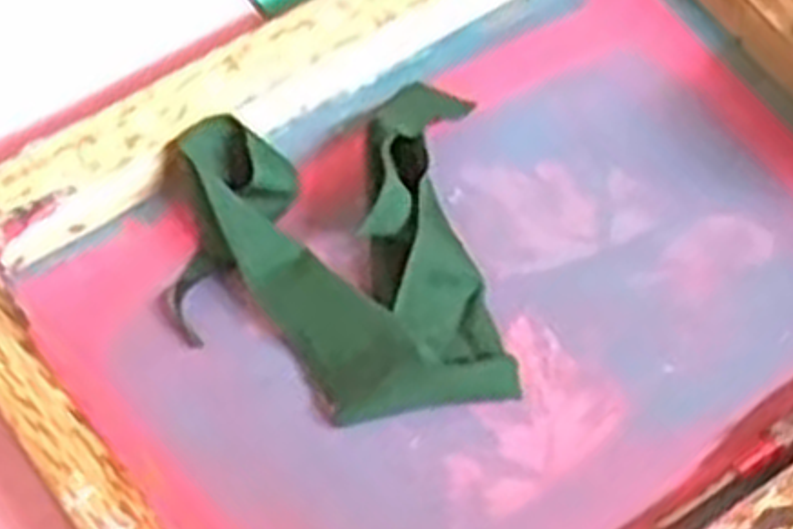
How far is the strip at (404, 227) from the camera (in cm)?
69.6
